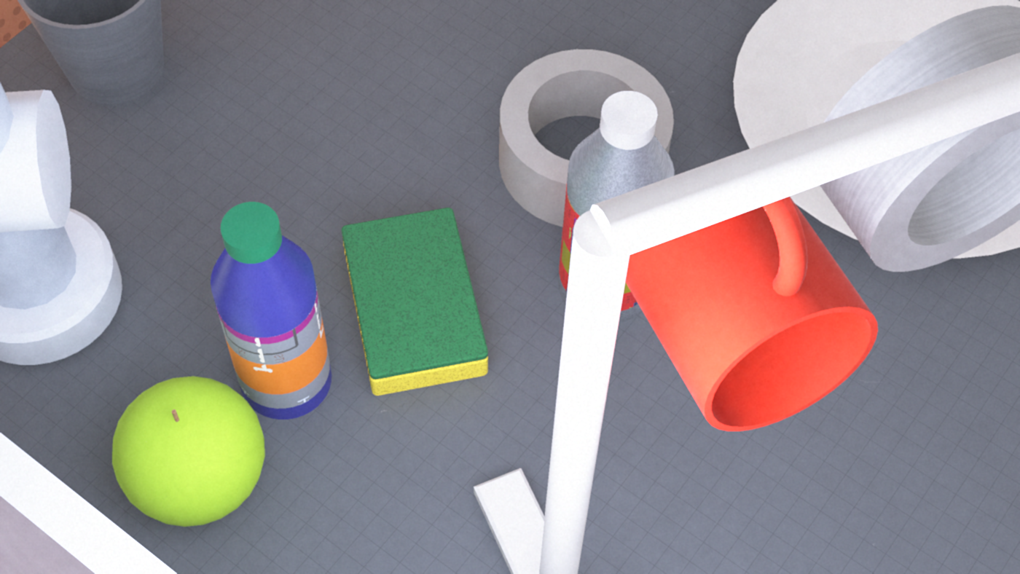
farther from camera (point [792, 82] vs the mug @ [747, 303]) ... Point [792, 82].
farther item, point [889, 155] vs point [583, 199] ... Point [583, 199].
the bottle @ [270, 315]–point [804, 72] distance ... 443 mm.
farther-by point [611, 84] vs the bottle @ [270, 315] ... 191 mm.
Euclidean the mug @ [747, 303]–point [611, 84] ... 445 mm.
